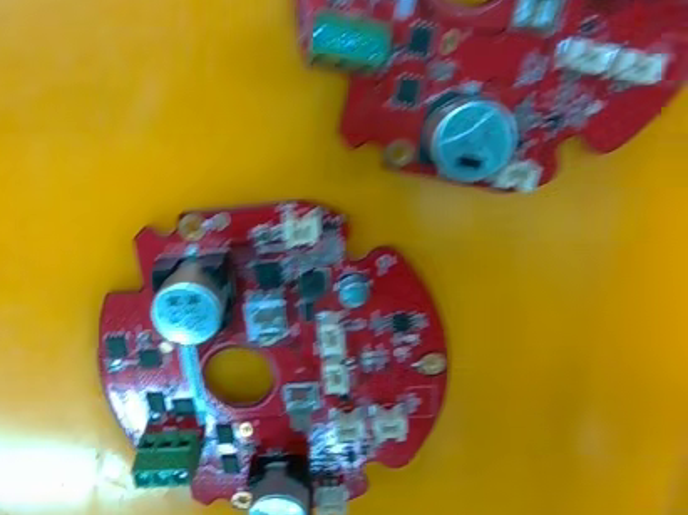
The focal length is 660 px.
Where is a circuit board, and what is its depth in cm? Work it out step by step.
Position in the image: (352, 365)
Endpoints: (105, 388), (446, 354)
Span in the image = sqrt((446 - 105)^2 + (388 - 354)^2) = 343 px
Actual span: about 9.1 cm
Depth = focal length * actual span / span in the image = 660 * 9.1 / 343 = 17.5 cm
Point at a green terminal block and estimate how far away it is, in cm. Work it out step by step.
Position in the image: (332, 37)
Endpoints: (311, 34), (390, 51)
Span in the image = sqrt((390 - 311)^2 + (51 - 34)^2) = 81 px
Actual span: about 1.6 cm
Depth = focal length * actual span / span in the image = 660 * 1.6 / 81 = 13.0 cm
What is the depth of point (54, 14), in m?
0.139
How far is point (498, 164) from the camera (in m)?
0.135
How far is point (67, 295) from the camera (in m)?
0.167
